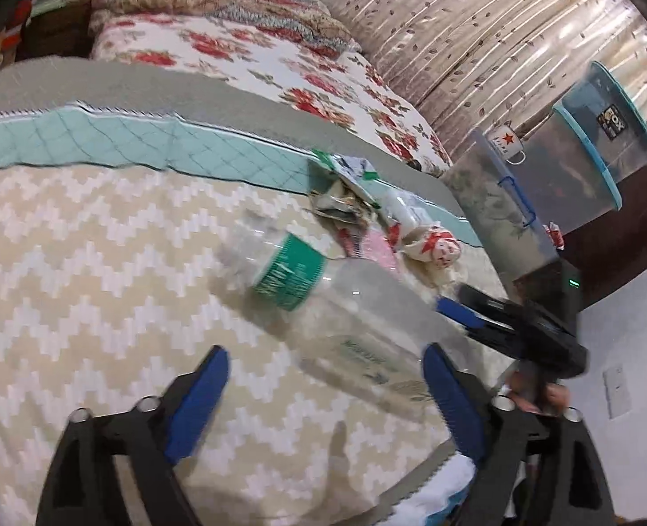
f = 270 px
Compared with the spot at x=185, y=431, the spot at x=136, y=349 is farther from the lens by 0.048 metres.
The distance from the camera to the spot at x=269, y=312 minus the distance to the spot at x=267, y=256 comes out to 0.030 metres.
The distance between the lens and the spot at x=224, y=151 is 0.239 metres.
